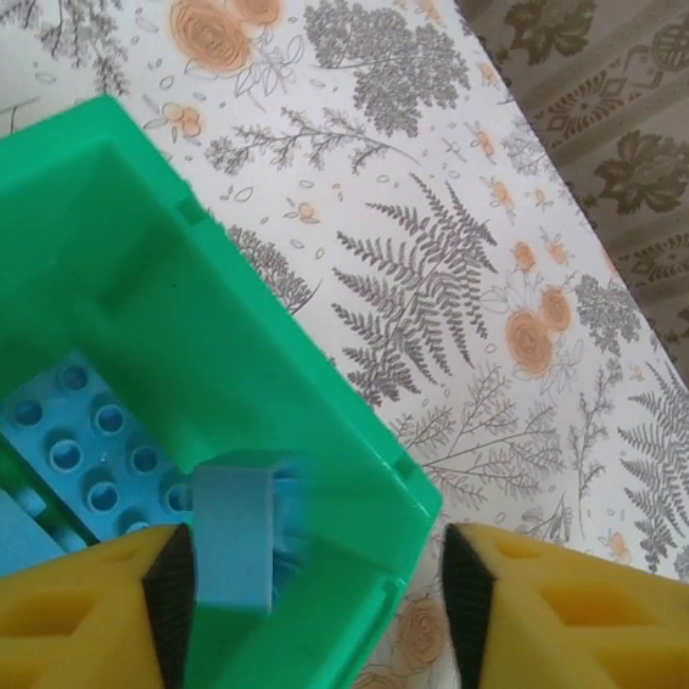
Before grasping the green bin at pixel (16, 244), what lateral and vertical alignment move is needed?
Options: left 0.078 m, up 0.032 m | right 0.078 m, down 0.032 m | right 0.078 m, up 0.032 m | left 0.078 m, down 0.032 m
left 0.078 m, up 0.032 m
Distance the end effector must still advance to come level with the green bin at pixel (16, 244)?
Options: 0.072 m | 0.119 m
0.072 m
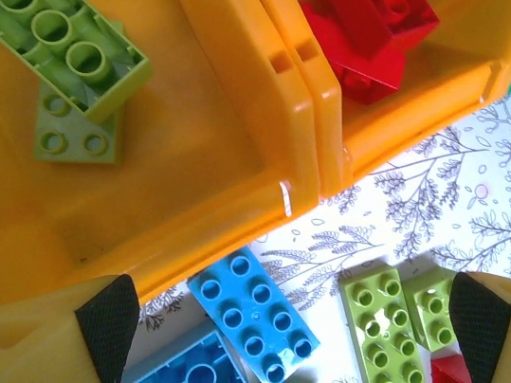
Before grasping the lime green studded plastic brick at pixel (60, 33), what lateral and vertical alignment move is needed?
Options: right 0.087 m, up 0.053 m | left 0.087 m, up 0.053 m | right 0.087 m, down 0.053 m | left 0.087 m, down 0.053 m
left 0.087 m, up 0.053 m
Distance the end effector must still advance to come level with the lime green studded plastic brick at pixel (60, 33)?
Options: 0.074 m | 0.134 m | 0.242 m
0.074 m
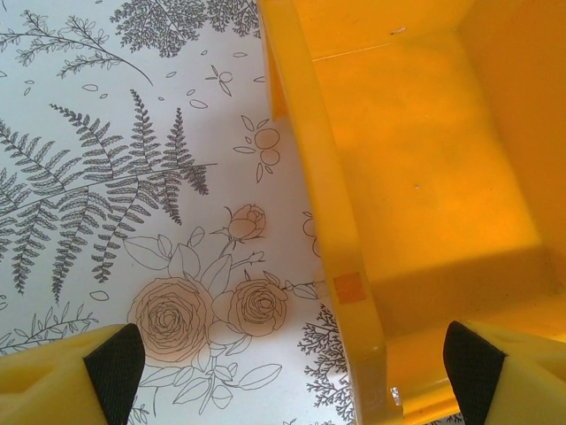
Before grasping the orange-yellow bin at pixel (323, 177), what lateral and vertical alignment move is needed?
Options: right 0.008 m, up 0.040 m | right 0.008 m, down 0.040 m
right 0.008 m, up 0.040 m
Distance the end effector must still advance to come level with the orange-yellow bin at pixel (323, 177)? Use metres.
0.017 m
